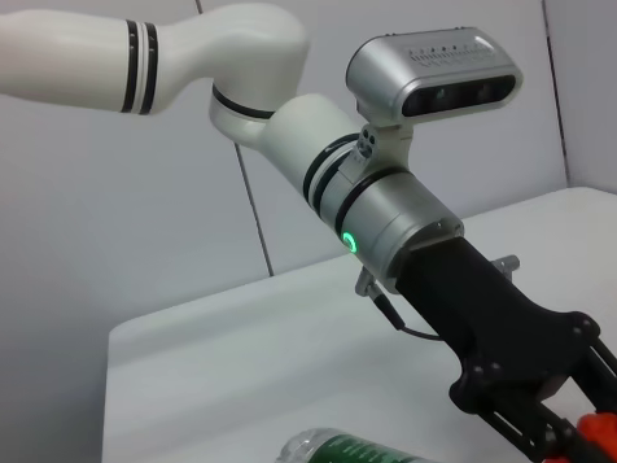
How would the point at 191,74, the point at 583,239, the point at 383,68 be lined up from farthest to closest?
the point at 583,239
the point at 191,74
the point at 383,68

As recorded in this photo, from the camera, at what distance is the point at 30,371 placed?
0.89m

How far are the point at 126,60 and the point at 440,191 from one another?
577 mm

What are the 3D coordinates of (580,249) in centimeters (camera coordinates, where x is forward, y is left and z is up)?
(78.9, -27.1, -1.8)

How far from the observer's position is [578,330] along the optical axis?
1.281ft

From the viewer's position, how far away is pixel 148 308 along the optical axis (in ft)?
2.97

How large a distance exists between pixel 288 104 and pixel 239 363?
28.8 cm

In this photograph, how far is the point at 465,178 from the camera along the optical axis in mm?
985

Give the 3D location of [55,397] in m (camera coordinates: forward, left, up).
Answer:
(0.899, 0.290, -0.191)

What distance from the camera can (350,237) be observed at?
18.18 inches

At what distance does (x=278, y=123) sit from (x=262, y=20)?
0.07 meters

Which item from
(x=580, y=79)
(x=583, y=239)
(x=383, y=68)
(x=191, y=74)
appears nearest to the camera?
(x=383, y=68)

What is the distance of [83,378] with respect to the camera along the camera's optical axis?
902 millimetres

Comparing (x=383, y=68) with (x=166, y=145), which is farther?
(x=166, y=145)

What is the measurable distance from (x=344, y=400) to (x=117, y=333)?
1.172 ft

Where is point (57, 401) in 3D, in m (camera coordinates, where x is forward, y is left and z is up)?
(0.900, 0.288, -0.195)

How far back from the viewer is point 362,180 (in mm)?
457

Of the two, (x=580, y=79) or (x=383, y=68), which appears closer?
(x=383, y=68)

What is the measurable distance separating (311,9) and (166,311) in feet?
1.25

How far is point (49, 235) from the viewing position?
0.86 metres

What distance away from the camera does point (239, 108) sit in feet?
1.71

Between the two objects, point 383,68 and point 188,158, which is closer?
point 383,68

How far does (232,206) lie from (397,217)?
49.0 centimetres
